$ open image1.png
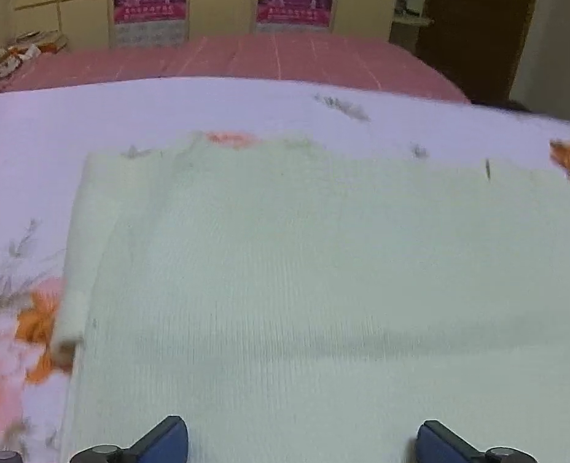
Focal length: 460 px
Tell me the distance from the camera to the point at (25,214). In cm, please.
25
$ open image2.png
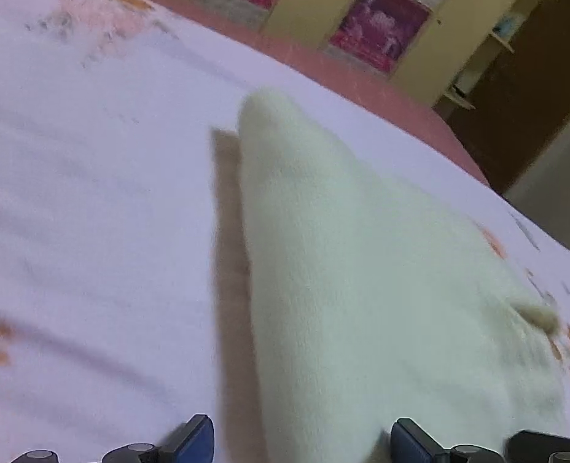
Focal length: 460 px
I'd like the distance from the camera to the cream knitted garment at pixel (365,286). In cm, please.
18
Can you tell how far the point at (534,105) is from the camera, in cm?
304
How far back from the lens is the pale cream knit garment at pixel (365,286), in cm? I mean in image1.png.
21
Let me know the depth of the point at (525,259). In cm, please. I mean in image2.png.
45
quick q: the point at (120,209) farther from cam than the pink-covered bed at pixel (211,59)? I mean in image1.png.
No
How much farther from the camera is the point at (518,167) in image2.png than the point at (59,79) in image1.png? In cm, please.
190
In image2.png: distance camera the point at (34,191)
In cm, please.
18
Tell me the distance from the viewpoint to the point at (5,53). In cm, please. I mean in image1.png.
156
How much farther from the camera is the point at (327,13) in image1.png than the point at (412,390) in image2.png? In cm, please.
216
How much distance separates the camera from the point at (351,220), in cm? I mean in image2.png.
21
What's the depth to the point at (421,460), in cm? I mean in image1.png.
13
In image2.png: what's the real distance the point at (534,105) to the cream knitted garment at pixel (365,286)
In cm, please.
354
